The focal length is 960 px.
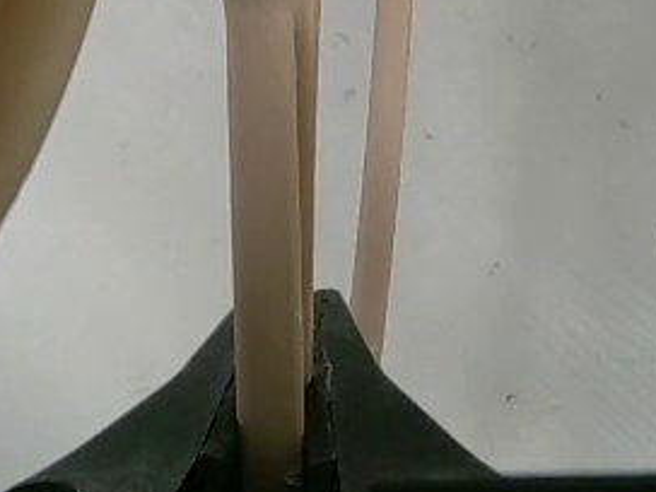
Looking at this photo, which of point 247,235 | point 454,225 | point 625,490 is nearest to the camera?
point 625,490

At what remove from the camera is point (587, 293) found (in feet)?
0.884

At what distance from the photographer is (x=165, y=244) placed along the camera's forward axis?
0.316 metres

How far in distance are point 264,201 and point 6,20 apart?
3.7cm

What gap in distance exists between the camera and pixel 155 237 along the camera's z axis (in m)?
0.318

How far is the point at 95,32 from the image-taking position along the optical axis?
330 mm

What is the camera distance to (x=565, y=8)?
0.274m

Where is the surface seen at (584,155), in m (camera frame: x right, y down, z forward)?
(0.073, -0.026, 0.271)

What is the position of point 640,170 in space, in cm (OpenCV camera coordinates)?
(8.7, -2.1, 26.6)

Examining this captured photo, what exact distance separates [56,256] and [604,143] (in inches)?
7.31

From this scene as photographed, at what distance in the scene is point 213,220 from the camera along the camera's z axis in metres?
0.310

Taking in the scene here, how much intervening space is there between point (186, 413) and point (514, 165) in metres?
0.199

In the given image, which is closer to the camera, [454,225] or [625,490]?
[625,490]

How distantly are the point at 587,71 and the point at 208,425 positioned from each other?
0.210 m

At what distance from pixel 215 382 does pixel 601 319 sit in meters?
0.186

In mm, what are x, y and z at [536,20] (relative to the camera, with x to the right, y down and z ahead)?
(61, -66, 277)

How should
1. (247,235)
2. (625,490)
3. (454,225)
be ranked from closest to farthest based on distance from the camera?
1. (625,490)
2. (247,235)
3. (454,225)

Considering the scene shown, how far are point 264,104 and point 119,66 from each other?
0.242m

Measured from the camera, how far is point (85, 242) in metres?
0.327

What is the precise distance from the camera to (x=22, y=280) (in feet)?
1.098

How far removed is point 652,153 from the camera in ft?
0.869
